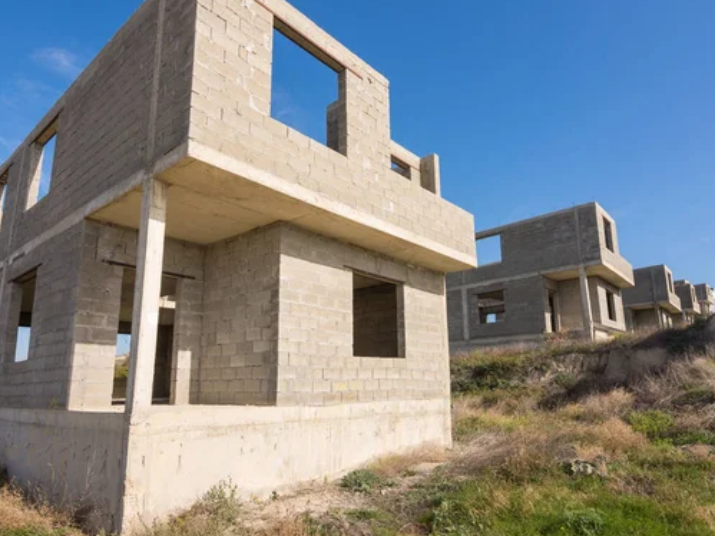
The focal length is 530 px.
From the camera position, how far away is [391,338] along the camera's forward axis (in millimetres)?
12513

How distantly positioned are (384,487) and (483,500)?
1.82 metres

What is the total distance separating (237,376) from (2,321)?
5.12 metres

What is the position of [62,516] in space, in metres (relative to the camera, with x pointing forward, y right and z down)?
(6.33, -3.44, 2.90)

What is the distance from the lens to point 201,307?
30.6 ft

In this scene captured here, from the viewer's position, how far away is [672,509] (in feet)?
19.0

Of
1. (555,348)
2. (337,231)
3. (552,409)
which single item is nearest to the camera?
(337,231)

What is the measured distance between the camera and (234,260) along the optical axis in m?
8.90

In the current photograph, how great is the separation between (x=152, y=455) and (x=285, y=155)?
4.14 metres

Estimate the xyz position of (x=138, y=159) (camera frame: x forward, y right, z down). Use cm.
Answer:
(706, -287, -142)

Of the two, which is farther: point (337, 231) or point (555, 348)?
point (555, 348)

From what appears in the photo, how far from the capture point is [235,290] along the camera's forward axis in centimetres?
869

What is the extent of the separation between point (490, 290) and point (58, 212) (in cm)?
1862

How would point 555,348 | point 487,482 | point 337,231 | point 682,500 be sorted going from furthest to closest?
1. point 555,348
2. point 337,231
3. point 487,482
4. point 682,500

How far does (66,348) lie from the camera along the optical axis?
7.63m

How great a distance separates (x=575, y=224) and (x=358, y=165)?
15.3 m

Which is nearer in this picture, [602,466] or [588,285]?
[602,466]

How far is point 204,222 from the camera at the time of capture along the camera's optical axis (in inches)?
330

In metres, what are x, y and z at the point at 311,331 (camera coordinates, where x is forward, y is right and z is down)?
(8.32, -0.71, 0.99)

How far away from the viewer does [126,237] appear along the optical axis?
8.39 m

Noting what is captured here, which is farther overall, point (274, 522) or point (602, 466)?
point (602, 466)

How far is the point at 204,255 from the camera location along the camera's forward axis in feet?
31.4

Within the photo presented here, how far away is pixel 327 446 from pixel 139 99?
575cm
